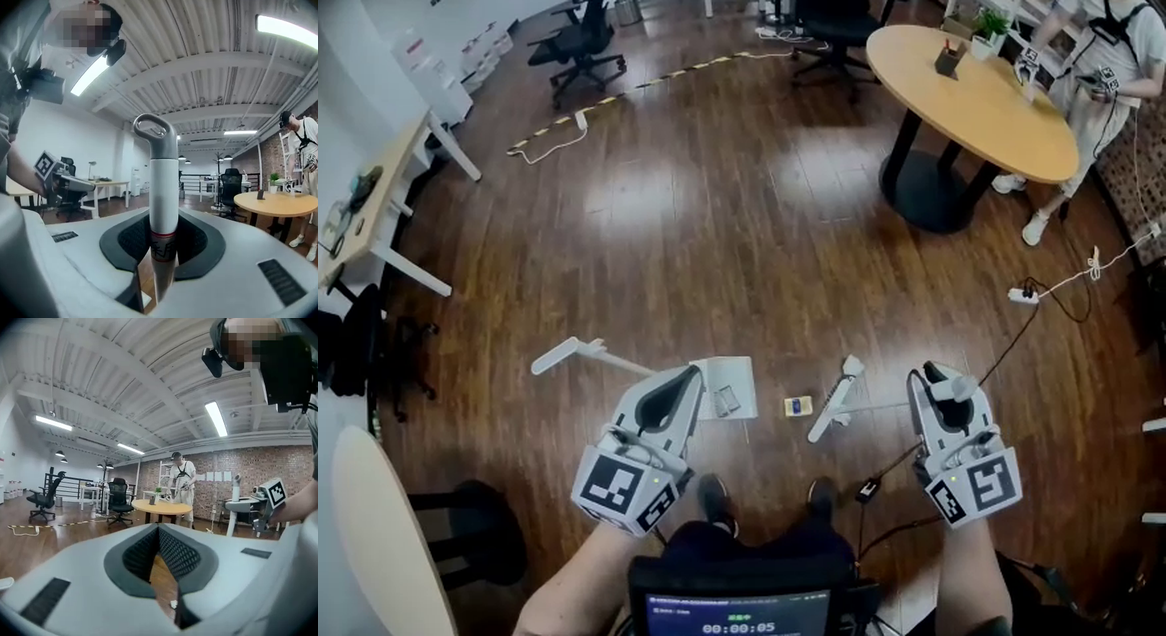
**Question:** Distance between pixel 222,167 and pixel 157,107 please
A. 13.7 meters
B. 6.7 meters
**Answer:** B

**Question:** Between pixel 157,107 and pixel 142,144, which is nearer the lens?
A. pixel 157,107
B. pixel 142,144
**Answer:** A

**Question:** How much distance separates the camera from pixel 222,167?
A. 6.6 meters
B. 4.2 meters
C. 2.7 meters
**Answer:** A

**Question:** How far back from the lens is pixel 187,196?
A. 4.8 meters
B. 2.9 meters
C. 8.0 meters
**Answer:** A

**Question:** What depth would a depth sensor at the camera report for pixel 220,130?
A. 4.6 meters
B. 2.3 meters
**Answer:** A

